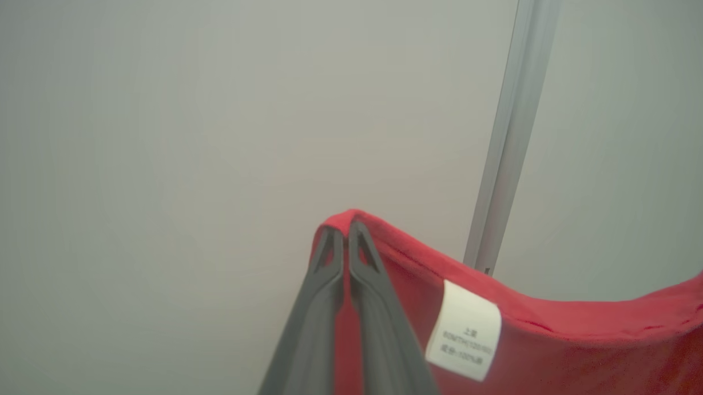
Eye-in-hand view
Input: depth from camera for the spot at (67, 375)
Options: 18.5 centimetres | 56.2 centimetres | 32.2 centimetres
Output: 32.2 centimetres
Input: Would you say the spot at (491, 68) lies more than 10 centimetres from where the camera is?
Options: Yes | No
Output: Yes
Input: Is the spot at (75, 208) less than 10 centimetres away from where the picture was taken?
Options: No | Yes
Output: No
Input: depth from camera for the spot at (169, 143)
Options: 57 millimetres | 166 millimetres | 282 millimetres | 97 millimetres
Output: 282 millimetres
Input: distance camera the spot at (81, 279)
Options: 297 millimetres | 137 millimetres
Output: 297 millimetres
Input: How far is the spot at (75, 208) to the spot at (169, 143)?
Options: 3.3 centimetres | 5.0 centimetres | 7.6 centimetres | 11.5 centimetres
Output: 11.5 centimetres
